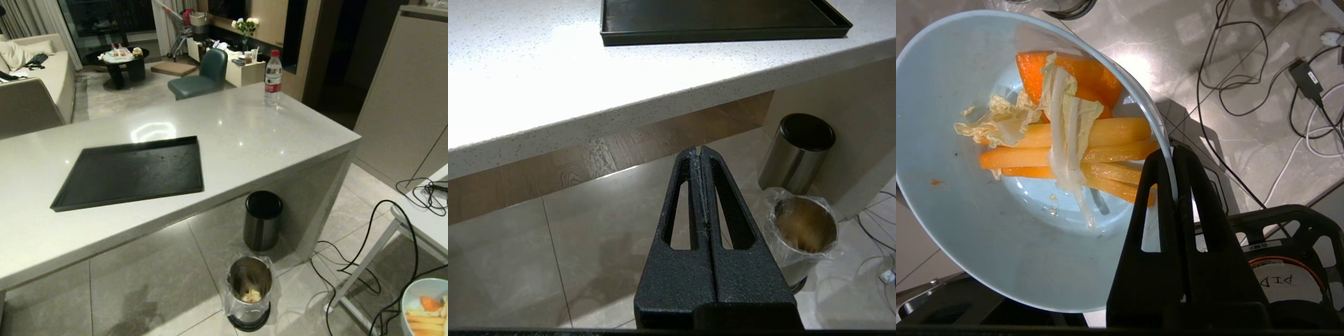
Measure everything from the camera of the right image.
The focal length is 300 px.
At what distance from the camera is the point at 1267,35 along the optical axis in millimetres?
846

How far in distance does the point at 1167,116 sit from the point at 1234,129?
0.752ft

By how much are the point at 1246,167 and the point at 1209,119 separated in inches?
8.43

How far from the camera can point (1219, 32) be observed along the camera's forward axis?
871 mm

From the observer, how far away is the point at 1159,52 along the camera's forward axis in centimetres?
92.9

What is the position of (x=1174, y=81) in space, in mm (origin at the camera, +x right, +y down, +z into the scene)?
(175, -277, 953)

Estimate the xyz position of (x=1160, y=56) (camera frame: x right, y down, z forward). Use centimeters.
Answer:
(12.6, -34.9, 93.3)

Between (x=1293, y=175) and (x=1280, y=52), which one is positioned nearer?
(x=1280, y=52)

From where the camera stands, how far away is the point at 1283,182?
39.66 inches

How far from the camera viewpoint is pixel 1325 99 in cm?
87.6

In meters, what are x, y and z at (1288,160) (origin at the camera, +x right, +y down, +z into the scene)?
(0.575, -0.026, 0.973)

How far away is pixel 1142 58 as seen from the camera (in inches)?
37.23

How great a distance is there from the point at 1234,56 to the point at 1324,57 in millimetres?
263

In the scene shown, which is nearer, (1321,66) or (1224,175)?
(1321,66)

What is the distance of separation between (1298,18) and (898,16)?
1.264 metres

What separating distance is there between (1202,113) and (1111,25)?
0.396 meters

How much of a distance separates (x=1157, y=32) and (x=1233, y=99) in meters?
0.315

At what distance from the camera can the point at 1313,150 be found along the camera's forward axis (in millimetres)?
946

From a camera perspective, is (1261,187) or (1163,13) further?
(1261,187)

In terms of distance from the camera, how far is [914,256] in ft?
3.887

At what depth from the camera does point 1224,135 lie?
0.984 meters
